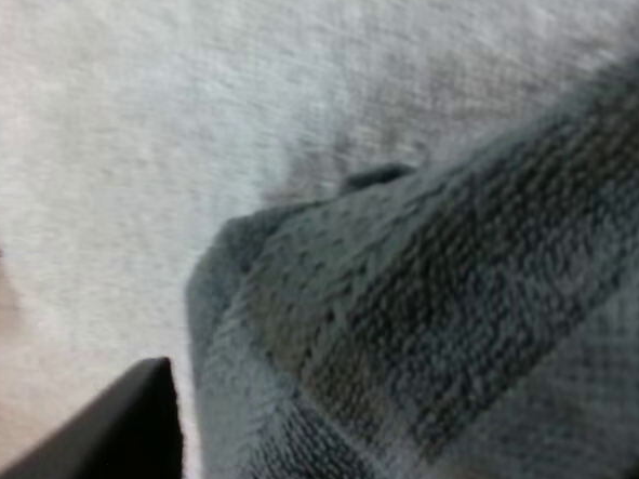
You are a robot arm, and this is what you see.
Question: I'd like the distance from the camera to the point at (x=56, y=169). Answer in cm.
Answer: Approximately 23.8 cm.

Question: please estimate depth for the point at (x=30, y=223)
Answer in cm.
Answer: That's 26.2 cm.

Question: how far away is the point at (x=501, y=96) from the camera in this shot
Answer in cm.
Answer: Roughly 13.8 cm from the viewpoint.

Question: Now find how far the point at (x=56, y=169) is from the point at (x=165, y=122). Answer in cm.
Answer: My estimate is 6.4 cm.

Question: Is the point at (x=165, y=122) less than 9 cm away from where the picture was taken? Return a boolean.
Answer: false

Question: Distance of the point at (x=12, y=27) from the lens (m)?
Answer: It's about 0.223 m away.

